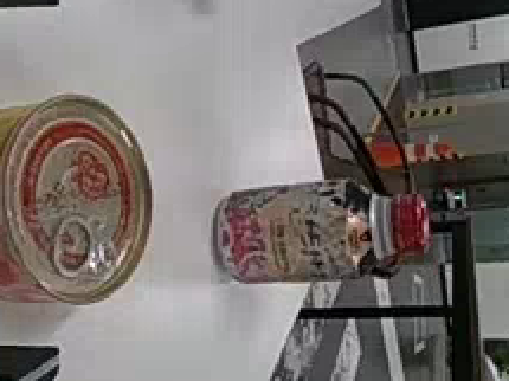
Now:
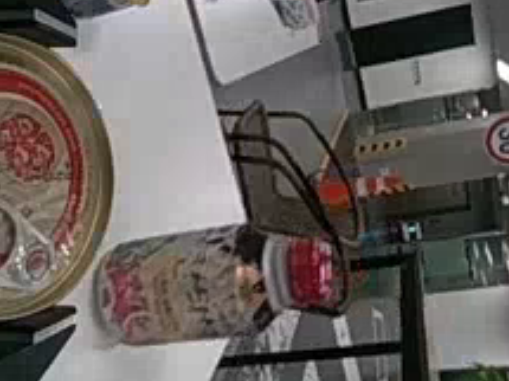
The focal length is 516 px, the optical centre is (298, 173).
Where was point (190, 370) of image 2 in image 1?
[284, 309]
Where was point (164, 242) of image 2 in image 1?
[277, 192]
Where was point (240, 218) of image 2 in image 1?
[318, 177]
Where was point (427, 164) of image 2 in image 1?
[478, 132]
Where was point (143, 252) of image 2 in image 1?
[258, 200]
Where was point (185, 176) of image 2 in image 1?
[278, 133]
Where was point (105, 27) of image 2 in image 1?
out of view
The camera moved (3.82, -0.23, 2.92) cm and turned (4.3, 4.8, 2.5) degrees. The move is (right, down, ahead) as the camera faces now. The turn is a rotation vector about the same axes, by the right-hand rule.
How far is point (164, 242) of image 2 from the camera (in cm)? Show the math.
Match in image 1: (277, 192)
Lens distortion: small
Corrected for the turn = (277, 192) rotated by (-4.3, -4.8, -2.5) degrees = (235, 233)
Disparity in x = 235 − 164 = 71 px
Pixels from centre = 235 − 298 = -63 px
Depth = (focal length × move right − pixels from centre × move ahead) ÷ disparity = (516 × 3.82 − (-63) × 2.92) ÷ 71 = (1971.12 − (-183.96)) ÷ 71 = 2155.08 ÷ 71 = 30.4 cm
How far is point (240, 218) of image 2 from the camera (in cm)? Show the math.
Match in image 1: (318, 177)
Lens distortion: small
Corrected for the turn = (318, 177) rotated by (-4.3, -4.8, -2.5) degrees = (276, 216)
Disparity in x = 276 − 240 = 36 px
Pixels from centre = 276 − 298 = -22 px
Depth = (focal length × move right − pixels from centre × move ahead) ÷ disparity = (516 × 3.82 − (-22) × 2.92) ÷ 36 = (1971.12 − (-64.24)) ÷ 36 = 2035.36 ÷ 36 = 56.5 cm
